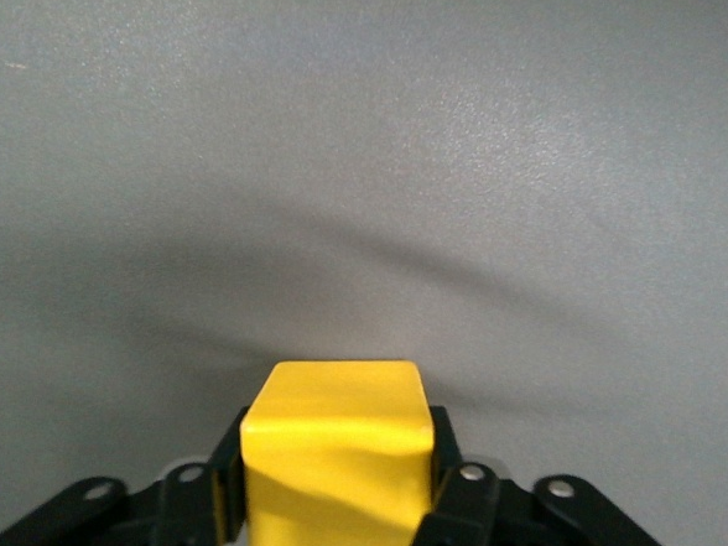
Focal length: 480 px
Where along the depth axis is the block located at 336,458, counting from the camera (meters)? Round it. around 0.12 meters
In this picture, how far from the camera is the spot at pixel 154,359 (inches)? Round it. around 7 inches
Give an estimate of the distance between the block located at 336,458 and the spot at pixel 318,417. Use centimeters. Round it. around 1 centimeter
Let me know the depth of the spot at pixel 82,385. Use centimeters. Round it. around 17 centimeters
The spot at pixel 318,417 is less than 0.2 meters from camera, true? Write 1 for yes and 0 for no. 1
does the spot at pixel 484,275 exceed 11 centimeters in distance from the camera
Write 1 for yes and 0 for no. 1
